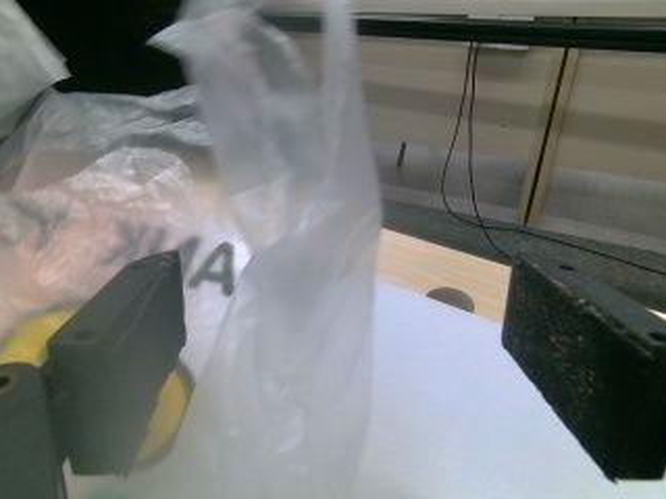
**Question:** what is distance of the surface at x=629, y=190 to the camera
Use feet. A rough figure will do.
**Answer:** ~6 feet

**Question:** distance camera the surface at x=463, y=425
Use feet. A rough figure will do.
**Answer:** ~1 foot

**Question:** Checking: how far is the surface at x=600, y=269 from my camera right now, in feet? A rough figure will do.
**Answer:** ~5 feet

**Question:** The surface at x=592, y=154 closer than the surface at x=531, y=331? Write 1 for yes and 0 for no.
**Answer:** 0

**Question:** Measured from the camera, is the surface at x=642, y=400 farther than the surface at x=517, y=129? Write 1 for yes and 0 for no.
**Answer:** 0

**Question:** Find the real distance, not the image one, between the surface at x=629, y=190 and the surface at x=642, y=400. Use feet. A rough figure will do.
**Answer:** ~6 feet

